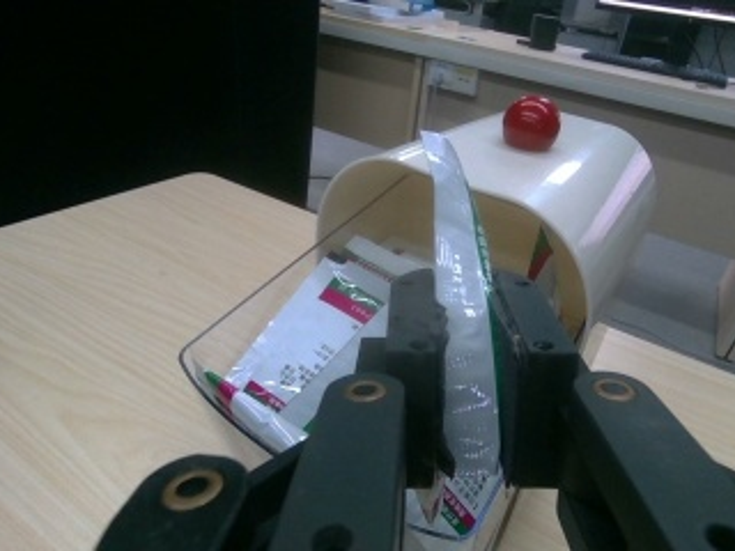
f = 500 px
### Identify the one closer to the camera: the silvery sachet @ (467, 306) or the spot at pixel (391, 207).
The silvery sachet @ (467, 306).

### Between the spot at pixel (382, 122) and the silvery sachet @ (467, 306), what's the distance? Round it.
About 168 centimeters.

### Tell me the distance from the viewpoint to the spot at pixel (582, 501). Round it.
About 7 centimeters.

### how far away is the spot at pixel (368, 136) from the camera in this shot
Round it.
About 174 centimeters.

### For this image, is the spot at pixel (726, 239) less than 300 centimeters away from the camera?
Yes.

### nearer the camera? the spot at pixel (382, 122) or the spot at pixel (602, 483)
The spot at pixel (602, 483).

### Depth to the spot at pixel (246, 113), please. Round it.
About 123 centimeters.

